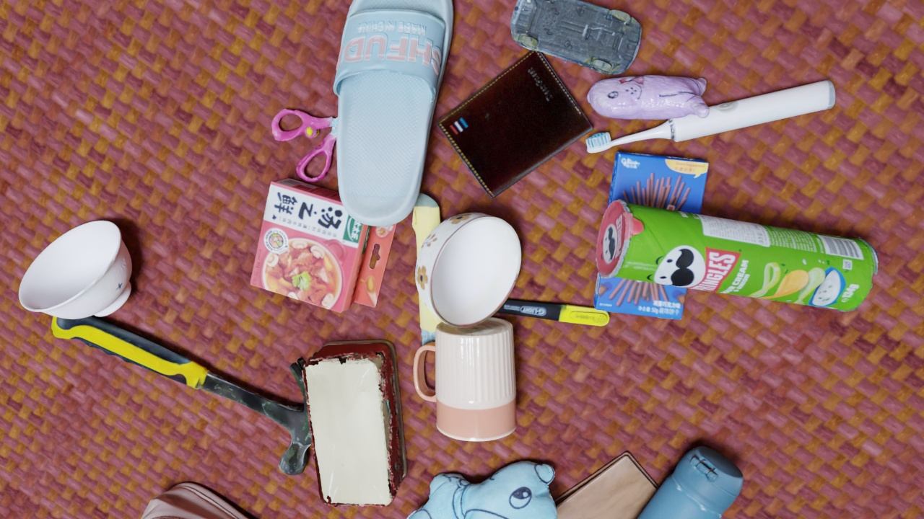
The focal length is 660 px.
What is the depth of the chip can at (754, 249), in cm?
59.8
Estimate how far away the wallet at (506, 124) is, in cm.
64.7
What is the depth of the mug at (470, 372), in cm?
68.0
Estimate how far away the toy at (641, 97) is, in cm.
60.2
